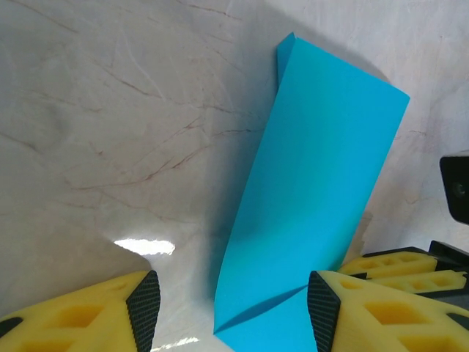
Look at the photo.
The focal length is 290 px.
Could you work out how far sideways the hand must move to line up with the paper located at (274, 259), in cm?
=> 1.9 cm to the right
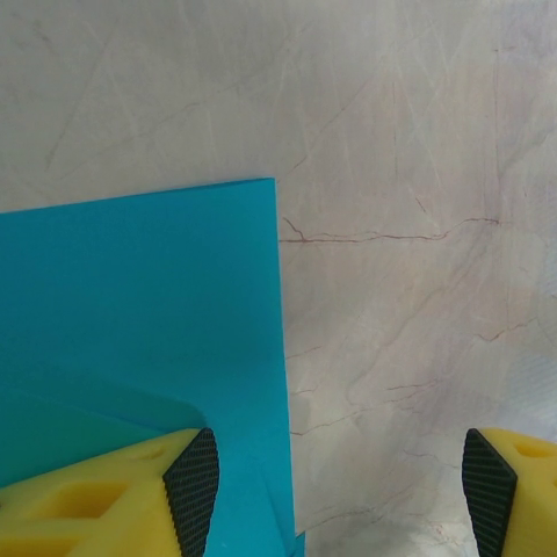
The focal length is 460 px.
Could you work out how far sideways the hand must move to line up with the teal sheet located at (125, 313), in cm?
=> 3.5 cm to the left
